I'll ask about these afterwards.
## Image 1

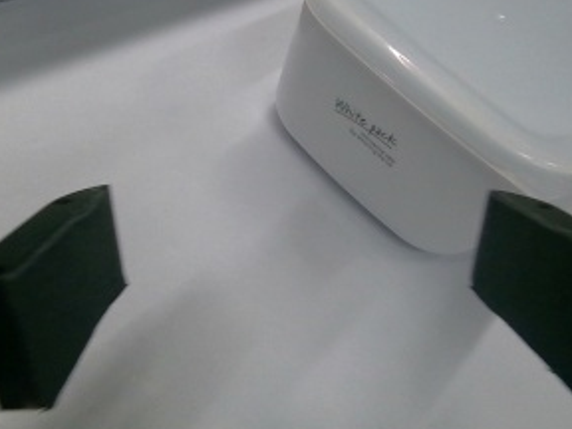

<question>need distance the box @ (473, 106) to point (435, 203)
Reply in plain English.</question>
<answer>I'd say 36 mm.</answer>
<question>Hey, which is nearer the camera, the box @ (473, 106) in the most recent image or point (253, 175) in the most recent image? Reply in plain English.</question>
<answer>Going with the box @ (473, 106) in the most recent image.</answer>
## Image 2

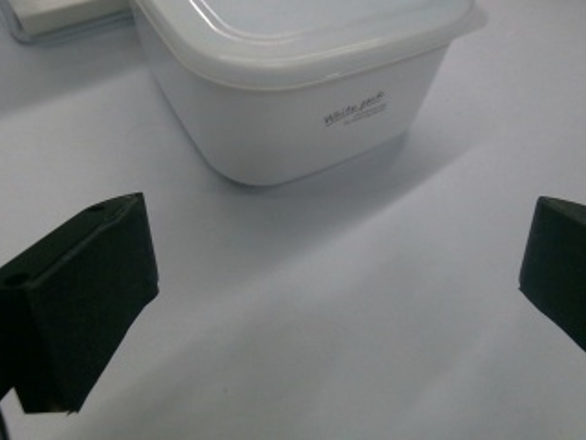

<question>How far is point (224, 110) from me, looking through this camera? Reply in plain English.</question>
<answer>The camera is 131 mm from point (224, 110).</answer>
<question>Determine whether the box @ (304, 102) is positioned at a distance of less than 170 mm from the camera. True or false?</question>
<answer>True</answer>
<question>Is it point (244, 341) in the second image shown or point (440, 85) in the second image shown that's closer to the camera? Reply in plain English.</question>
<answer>Should be point (244, 341) in the second image shown.</answer>
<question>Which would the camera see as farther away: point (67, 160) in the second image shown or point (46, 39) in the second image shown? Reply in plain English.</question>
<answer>Point (46, 39) in the second image shown.</answer>
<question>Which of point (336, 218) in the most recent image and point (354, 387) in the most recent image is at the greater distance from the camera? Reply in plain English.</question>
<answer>My answer is point (336, 218) in the most recent image.</answer>
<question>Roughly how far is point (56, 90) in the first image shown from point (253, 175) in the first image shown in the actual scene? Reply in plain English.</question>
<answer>Approximately 82 mm.</answer>
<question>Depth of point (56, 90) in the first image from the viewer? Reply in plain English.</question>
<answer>161 mm or so.</answer>
